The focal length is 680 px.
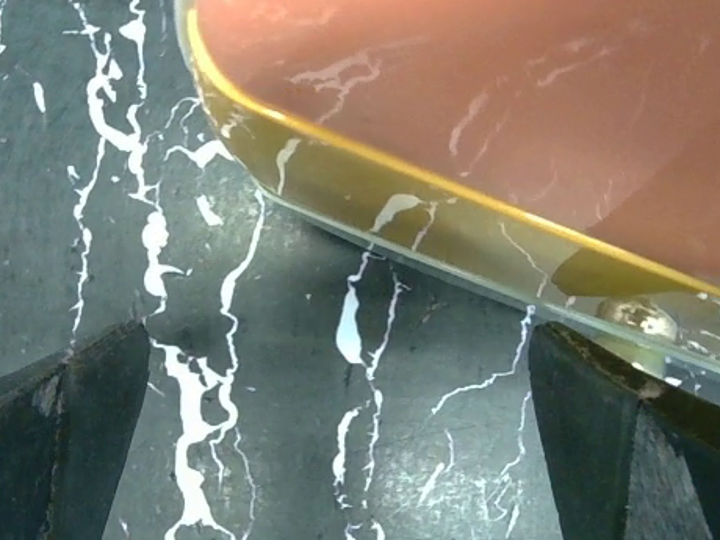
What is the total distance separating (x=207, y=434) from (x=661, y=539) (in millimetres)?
179

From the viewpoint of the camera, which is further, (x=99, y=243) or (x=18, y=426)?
(x=99, y=243)

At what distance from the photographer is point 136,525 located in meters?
0.237

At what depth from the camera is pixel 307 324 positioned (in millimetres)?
239

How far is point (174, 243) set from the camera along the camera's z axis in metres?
0.236

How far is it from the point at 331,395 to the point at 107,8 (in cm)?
15.5

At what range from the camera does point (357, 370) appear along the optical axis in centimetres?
24.1

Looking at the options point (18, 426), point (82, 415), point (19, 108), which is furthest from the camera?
point (19, 108)

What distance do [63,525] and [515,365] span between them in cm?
17.1

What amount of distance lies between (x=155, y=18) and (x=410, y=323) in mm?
139

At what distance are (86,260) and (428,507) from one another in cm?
14.8

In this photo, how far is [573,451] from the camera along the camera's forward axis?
0.119m

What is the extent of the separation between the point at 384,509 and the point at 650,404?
166mm

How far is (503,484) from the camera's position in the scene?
0.804 ft

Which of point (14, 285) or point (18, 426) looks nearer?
point (18, 426)

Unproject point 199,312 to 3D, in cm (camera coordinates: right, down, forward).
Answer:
(-5.6, 1.5, 23.7)

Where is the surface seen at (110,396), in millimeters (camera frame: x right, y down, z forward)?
(-47, 24, 130)

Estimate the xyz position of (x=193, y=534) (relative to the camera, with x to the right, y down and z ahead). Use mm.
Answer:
(-58, 92, 238)

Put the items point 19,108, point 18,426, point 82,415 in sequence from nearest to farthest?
point 18,426
point 82,415
point 19,108

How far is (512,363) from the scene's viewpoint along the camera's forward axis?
24.4 cm

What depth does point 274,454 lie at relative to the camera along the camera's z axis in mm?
239

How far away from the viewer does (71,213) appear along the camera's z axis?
0.233 m
